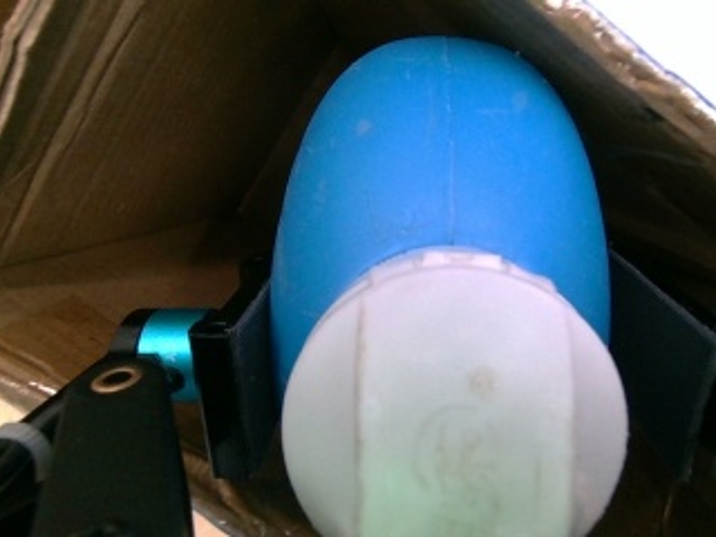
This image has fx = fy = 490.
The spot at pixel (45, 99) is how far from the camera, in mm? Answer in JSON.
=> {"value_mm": 82}
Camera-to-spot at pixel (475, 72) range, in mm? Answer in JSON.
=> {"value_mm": 76}
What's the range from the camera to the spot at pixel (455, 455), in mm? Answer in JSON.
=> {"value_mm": 52}
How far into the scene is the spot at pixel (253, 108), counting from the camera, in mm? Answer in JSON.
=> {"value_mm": 174}
